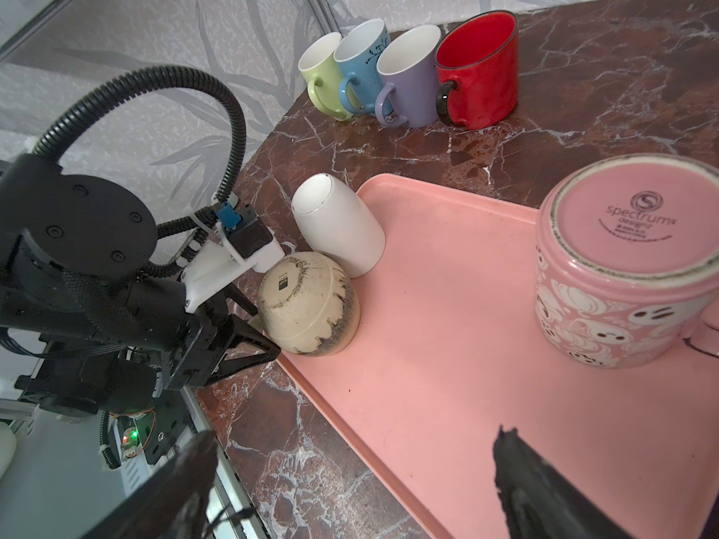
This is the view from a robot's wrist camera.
- depth at pixel <338, 168>: 49.8 centimetres
- more distant: pixel <377, 278> or pixel <544, 318>: Pixel <377, 278>
- distance to pixel <166, 315> minus distance to pixel <631, 355>: 3.6 centimetres
- pixel <583, 119> depth (from camera): 33.6 centimetres
- pixel <669, 36> camera distance: 33.5 centimetres
- pixel <166, 315> to pixel <631, 355> straight line: 33.0 centimetres
